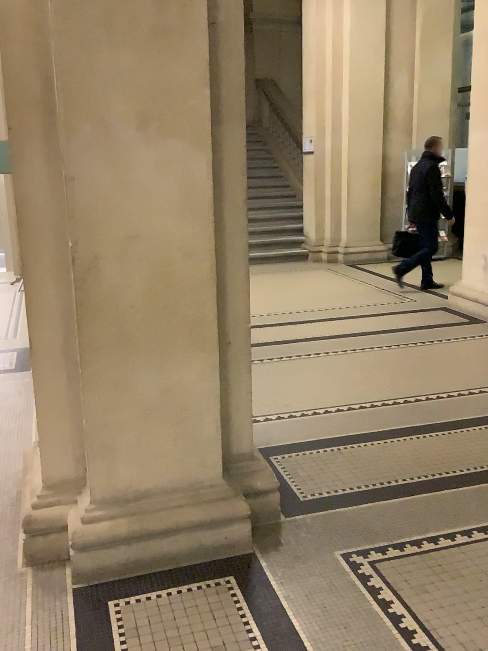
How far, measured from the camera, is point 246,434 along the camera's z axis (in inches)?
116

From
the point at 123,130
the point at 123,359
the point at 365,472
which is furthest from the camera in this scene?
the point at 365,472

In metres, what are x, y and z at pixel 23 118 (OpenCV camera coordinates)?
(-0.80, -0.76, 2.40)

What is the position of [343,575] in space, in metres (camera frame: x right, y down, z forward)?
(0.38, 0.95, 2.59)

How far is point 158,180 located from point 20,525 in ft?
5.13

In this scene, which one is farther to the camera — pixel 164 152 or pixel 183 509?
pixel 183 509

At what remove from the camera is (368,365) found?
5003 millimetres

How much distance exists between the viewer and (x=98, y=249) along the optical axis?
2.42 m

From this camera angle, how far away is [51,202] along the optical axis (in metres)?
2.39

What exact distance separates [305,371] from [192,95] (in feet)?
9.08

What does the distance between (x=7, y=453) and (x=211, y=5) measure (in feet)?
8.24

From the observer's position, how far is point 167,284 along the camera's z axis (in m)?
2.53

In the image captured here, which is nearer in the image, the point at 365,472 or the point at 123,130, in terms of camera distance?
the point at 123,130

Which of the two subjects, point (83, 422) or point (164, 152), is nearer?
point (164, 152)

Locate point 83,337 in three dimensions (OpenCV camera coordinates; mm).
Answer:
(-607, 44, 2522)

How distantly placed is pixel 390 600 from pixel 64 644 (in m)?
1.14

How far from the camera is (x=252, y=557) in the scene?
2731 mm

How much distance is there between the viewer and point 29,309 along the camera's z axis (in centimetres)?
258

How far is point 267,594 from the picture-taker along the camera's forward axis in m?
2.49

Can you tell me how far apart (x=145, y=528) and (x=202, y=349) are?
73 centimetres

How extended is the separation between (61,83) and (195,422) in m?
1.37

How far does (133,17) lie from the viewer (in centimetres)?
226

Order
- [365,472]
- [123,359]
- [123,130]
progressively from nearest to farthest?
[123,130] → [123,359] → [365,472]
